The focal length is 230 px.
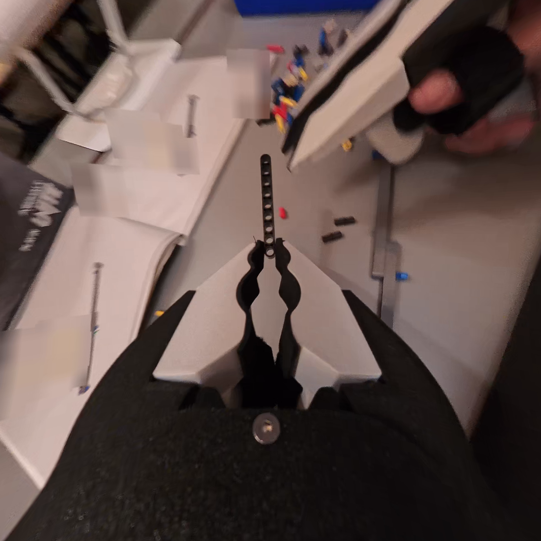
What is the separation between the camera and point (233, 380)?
71 mm

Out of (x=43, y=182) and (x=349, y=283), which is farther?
(x=43, y=182)

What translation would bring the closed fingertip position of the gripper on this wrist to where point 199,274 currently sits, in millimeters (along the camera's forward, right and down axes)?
(74, -71, 19)

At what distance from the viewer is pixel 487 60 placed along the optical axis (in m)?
0.096

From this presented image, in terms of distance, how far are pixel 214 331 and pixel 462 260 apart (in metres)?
0.180

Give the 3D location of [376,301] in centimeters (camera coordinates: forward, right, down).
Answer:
(17.1, 8.0, 2.3)

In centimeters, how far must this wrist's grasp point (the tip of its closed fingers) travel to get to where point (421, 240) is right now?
11.8

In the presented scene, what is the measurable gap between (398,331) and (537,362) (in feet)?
0.219

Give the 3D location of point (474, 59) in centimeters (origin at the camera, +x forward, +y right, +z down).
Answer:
(9.6, 8.7, -9.0)

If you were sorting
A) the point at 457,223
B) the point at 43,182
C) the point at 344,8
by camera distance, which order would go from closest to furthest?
1. the point at 457,223
2. the point at 344,8
3. the point at 43,182

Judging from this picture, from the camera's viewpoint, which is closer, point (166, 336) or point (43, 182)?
point (166, 336)

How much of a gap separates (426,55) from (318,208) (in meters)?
0.122

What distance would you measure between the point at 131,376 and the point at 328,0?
1.397 feet

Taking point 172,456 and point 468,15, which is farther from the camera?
point 468,15

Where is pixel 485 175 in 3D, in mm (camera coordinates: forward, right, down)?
(174, 165, -73)

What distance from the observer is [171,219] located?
0.834 ft

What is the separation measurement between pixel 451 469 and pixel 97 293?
30.4cm

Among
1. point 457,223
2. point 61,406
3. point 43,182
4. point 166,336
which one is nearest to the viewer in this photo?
point 166,336

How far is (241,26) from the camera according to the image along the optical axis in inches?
13.16

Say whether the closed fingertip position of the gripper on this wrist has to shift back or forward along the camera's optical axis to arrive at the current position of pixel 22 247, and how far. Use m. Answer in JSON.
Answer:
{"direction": "forward", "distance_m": 0.135}

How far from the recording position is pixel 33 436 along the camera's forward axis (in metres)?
0.224

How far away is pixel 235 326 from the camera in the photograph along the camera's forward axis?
8.0cm

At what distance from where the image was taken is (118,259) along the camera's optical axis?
0.246m

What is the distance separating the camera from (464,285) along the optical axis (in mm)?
157

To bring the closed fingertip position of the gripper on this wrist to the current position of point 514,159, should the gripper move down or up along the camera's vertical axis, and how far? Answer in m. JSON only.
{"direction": "up", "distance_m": 0.069}

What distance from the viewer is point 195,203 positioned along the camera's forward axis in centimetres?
25.2

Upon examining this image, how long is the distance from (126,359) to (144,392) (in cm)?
1.4
